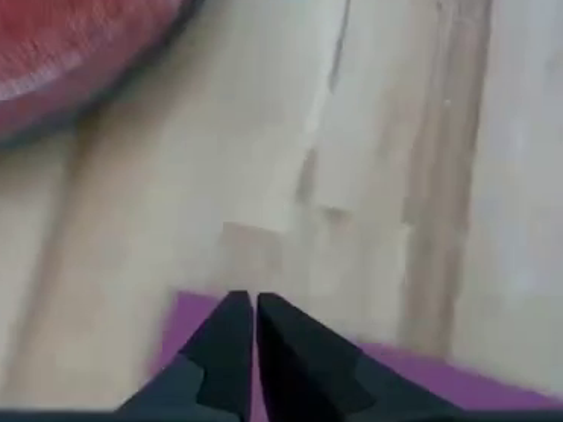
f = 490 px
1. need distance the surface at column 557, row 362 to the surface at column 293, row 111
(Unit: centimeters)
~14.4 cm
2. Please tell me the depth of the surface at column 81, row 58 as seen from the camera. (Unit: centimeters)
19.3 cm from the camera.
3. Straight-line distance, the surface at column 459, row 311 to the surface at column 176, row 192 in centimeters?
About 12.4 cm.
4. From the viewpoint of this shot, is the surface at column 176, row 192 under 10 cm away?
No
5. Report the depth value at the surface at column 557, row 362. (Unit: centimeters)
Estimated at 20.2 cm.
6. Camera distance of the surface at column 459, row 311 in centimeters?
Its depth is about 20.3 cm.
